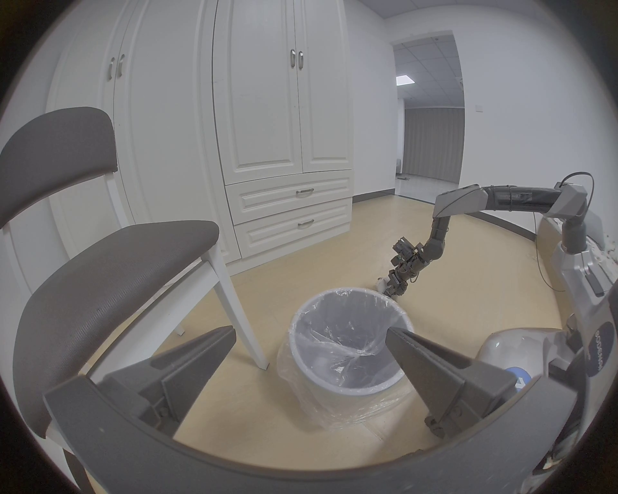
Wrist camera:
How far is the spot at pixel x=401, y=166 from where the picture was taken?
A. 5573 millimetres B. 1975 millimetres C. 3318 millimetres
A
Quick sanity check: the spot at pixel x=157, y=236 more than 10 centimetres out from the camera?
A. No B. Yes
B
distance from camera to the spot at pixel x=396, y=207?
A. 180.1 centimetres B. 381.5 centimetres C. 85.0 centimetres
A
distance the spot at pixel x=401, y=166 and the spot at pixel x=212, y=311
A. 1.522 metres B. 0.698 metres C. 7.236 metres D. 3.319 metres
C
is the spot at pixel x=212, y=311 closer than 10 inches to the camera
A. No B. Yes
A
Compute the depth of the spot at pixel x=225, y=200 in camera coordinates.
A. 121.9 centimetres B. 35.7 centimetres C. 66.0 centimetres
C
